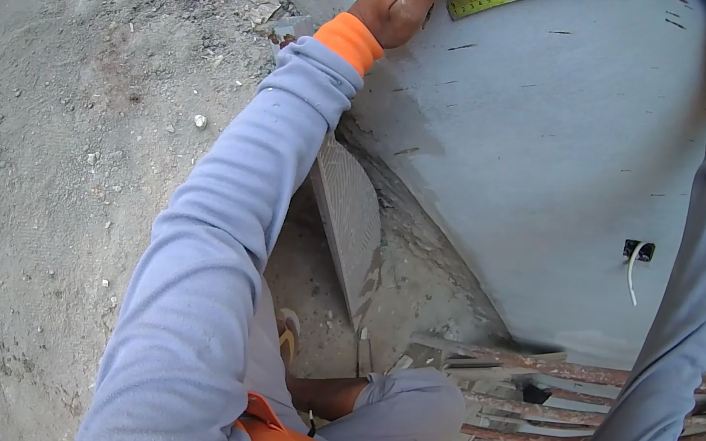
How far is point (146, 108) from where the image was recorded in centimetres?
22.0

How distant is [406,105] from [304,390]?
565 millimetres

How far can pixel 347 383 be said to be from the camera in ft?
1.704

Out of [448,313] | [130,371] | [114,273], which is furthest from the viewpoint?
[448,313]

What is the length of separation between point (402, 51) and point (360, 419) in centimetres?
56.2

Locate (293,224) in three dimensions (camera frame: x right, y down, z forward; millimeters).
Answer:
(-144, 10, 720)

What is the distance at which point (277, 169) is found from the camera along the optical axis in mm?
229

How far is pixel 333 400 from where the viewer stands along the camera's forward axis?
0.506 metres

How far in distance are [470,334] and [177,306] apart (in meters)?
1.546

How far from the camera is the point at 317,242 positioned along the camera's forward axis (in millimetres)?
773

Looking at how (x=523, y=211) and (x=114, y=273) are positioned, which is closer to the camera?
(x=114, y=273)

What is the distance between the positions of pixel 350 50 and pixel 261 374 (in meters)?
0.400

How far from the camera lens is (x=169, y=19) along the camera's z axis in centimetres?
22.2

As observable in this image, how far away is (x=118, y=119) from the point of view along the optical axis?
20.1cm

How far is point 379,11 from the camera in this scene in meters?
0.198

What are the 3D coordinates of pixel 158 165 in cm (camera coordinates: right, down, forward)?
(-17.8, -5.6, 23.5)

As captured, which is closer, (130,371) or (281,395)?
(130,371)

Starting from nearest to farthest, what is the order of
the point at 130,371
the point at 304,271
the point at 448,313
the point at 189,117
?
the point at 130,371, the point at 189,117, the point at 304,271, the point at 448,313

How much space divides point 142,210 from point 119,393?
174mm

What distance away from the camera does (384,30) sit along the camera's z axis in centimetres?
21.4

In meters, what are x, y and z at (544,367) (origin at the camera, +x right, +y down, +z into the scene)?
(0.608, 0.421, 0.706)

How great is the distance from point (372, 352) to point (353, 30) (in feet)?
3.094

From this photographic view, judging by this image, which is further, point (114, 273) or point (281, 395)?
point (281, 395)
